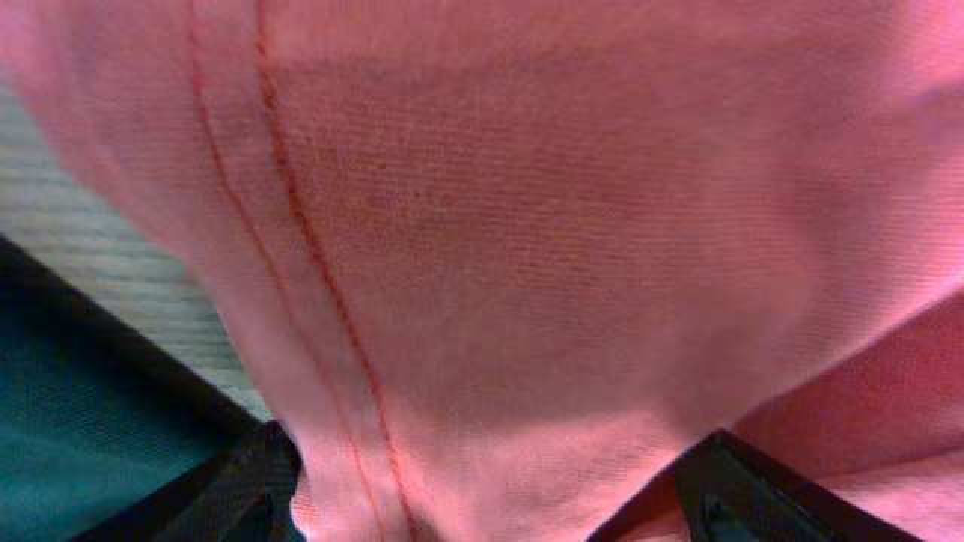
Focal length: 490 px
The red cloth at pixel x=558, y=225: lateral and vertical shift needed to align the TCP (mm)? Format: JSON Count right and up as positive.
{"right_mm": 12, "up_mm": 45}
